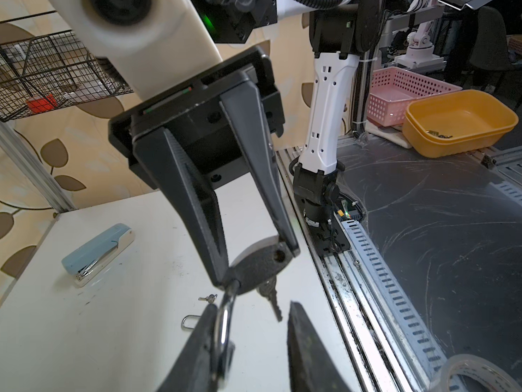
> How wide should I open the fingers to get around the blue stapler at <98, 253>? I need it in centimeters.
Looks like 6.8cm.
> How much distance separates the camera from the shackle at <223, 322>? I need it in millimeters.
Somewhere near 84mm.
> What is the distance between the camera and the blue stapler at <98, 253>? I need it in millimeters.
It's 545mm away.
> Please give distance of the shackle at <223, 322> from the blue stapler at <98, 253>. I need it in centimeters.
My estimate is 58.9cm.
